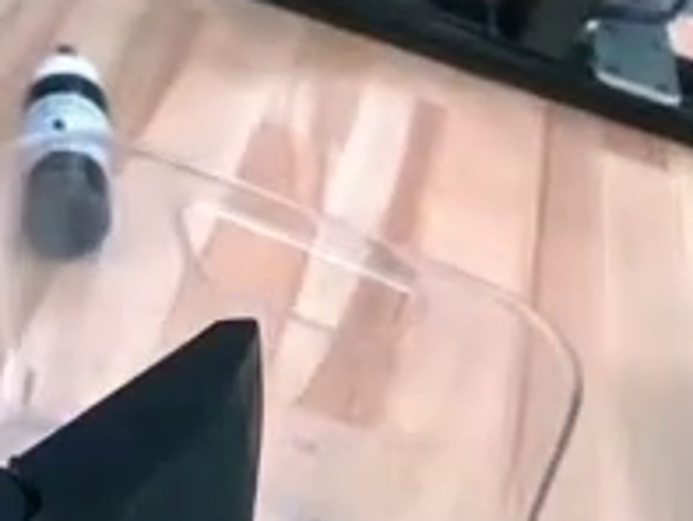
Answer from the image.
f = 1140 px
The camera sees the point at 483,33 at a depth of 63.0 cm.
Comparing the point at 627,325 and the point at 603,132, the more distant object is the point at 603,132.
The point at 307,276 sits 46.8 cm from the camera.
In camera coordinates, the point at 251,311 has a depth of 44.4 cm.
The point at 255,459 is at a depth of 10.3 cm.
